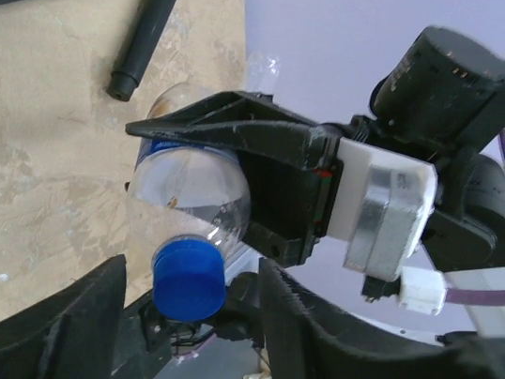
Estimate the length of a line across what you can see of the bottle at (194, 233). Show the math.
Physical size ≈ 5.6 cm
Endpoints: (129, 225), (240, 240)
Size in the image = √((240 − 129)² + (240 − 225)²) = 112 px
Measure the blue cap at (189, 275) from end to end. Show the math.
Physical size ≈ 3.3 cm
Endpoints: (189, 239), (189, 321)
Size in the image = 321 − 239 = 82 px
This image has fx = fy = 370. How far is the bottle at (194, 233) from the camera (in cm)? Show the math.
Depth = focal length × physical size ÷ size in the image = 370 × 5.6 ÷ 112 = 18.5 cm
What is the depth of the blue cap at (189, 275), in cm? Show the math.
Depth = focal length × physical size ÷ size in the image = 370 × 3.3 ÷ 82 = 14.9 cm
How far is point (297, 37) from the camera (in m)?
0.661
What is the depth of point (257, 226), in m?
0.223
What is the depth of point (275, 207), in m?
0.231
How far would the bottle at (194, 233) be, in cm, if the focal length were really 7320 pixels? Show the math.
Depth = focal length × physical size ÷ size in the image = 7320 × 5.6 ÷ 112 = 366.0 cm
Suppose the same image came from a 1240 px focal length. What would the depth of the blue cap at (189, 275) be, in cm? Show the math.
Depth = focal length × physical size ÷ size in the image = 1240 × 3.3 ÷ 82 = 49.9 cm
